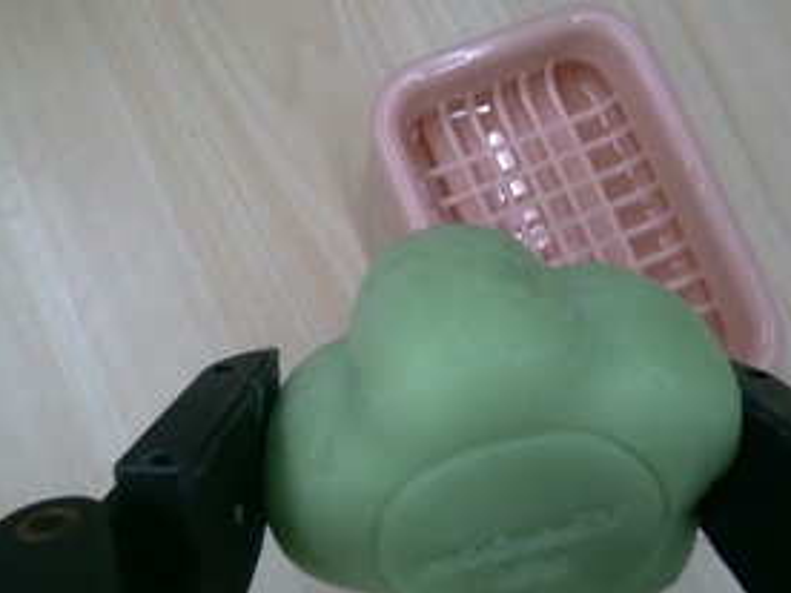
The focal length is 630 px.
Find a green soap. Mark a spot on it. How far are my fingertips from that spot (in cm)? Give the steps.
Where the fingertips would meet: at (466, 379), depth ≈ 11.2 cm
Green soap: at (502, 454), depth ≈ 6.8 cm
Ahead = object depth - fingertip depth = 6.8 - 11.2 = -4.4 cm
Right of the fingertips ≈ 0.1 cm
Down from the fingertips ≈ 0.6 cm
Distance = sqrt(ahead^2 + right^2 + down^2) = sqrt((-4.4)^2 + 0.1^2 + 0.6^2) = 4.4 cm
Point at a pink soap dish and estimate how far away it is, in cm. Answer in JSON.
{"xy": [591, 158], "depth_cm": 18.8}
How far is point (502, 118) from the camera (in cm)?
18.5
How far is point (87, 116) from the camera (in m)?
0.20
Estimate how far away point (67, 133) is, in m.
0.20
